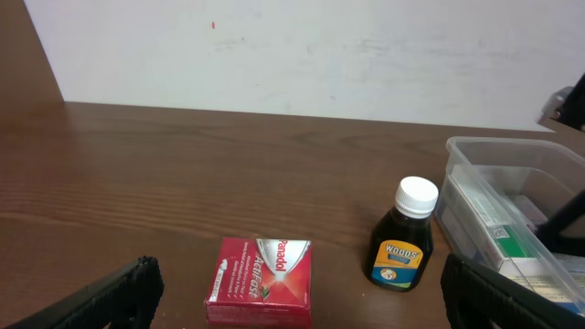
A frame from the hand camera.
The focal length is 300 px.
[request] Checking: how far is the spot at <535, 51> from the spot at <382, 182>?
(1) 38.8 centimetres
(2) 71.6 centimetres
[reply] (1) 38.8 centimetres
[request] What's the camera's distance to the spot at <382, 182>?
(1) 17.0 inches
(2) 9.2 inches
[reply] (1) 17.0 inches
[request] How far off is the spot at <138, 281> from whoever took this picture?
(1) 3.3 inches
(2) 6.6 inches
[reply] (1) 3.3 inches
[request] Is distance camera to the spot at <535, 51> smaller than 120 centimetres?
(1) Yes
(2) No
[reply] (1) Yes
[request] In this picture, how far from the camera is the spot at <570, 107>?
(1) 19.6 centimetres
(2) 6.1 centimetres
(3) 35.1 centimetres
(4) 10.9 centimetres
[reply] (1) 19.6 centimetres
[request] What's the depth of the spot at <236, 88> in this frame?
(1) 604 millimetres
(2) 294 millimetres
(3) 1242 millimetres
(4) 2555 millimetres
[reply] (1) 604 millimetres
